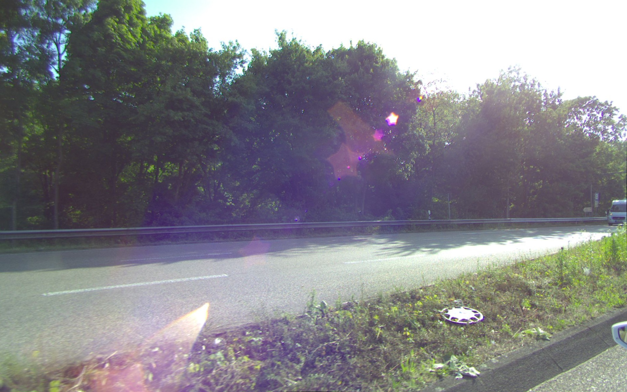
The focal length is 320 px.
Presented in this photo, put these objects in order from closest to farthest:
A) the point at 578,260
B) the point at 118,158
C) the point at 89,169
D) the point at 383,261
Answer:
the point at 578,260 → the point at 383,261 → the point at 118,158 → the point at 89,169

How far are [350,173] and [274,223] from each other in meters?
7.69

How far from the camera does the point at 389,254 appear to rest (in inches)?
356

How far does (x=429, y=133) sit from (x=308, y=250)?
25752 mm

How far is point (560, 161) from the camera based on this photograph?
3192 cm

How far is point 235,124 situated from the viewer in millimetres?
17007

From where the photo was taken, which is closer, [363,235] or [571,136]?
[363,235]

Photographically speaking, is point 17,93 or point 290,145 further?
point 290,145

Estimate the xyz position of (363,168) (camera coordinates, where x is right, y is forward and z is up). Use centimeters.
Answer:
(349, 2339, 210)

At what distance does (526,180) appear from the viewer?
3966 cm

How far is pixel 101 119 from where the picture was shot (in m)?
16.5

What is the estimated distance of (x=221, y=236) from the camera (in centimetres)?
1483

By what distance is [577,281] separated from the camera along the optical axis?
5.27m

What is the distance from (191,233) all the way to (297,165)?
7.53 metres

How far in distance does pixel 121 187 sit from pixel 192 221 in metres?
6.10

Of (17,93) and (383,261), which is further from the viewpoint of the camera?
(17,93)

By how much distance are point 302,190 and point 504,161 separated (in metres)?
17.7

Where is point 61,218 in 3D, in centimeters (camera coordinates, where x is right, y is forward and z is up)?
(-1461, 1848, -109)

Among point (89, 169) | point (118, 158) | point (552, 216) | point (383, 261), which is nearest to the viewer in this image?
point (383, 261)

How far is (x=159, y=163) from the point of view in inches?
799

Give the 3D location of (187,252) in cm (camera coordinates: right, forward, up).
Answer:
(-393, 984, -160)

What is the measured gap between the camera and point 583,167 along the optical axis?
36.8 meters

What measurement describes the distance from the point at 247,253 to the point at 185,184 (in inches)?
393
